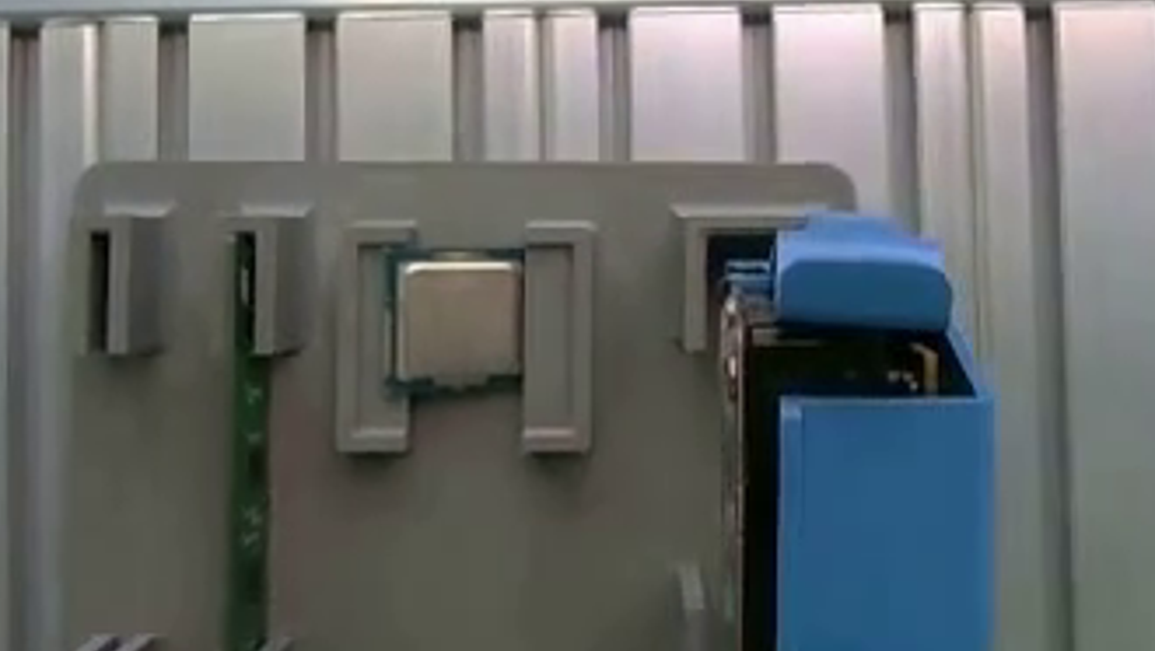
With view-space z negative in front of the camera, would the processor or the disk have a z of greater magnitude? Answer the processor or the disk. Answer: the processor
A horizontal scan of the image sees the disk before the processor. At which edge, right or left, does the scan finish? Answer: left
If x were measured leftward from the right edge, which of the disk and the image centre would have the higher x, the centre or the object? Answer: the centre
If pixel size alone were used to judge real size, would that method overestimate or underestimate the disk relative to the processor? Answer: overestimate
